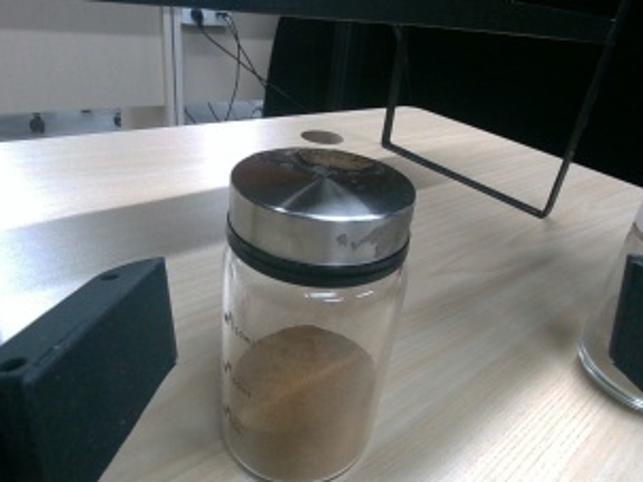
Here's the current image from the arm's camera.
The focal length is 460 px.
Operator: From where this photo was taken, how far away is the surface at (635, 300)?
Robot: roughly 3.3 in
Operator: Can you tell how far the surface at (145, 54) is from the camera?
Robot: roughly 62.3 in
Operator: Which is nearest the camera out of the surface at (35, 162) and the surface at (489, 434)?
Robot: the surface at (489, 434)
